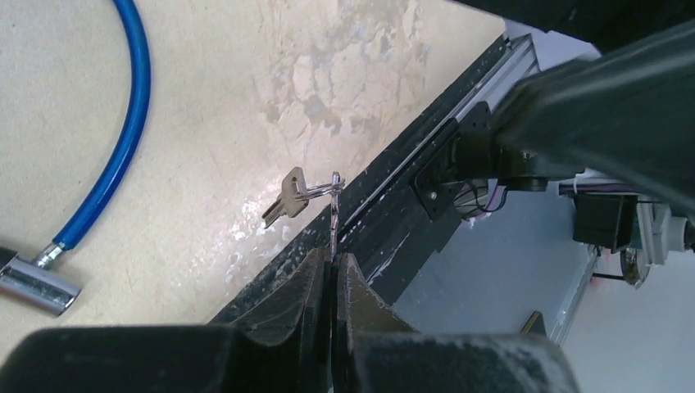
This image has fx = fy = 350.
How far is point (520, 103) from where the picture was taken?
[1] 0.036 metres [2] 0.069 metres
Answer: 2
How far off is point (222, 65) from point (290, 27)?
[1] 0.080 metres [2] 0.122 metres [3] 0.052 metres
Answer: 1
Which of point (665, 106) and point (222, 65) is at the front, depth-wise?
[1] point (665, 106) [2] point (222, 65)
Answer: 1
What's the z-distance of point (203, 281) from the camera?
[1] 1.179 metres [2] 0.287 metres [3] 0.582 metres [4] 2.390 metres
Answer: 2
